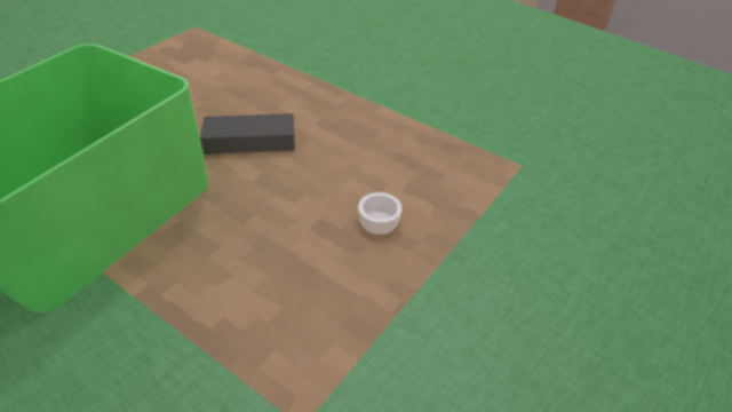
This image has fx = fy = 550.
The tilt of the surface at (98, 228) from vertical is 0 degrees.
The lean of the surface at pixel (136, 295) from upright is 89 degrees.
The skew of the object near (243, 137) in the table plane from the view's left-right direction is 7 degrees.
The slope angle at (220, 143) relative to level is 89 degrees.
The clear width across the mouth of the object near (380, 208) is 0.034 m.
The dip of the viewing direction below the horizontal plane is 43 degrees.
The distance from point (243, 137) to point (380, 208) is 0.175 m.
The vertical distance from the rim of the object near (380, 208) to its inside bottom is 0.017 m.
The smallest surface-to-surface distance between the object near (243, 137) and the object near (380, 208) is 0.123 m.
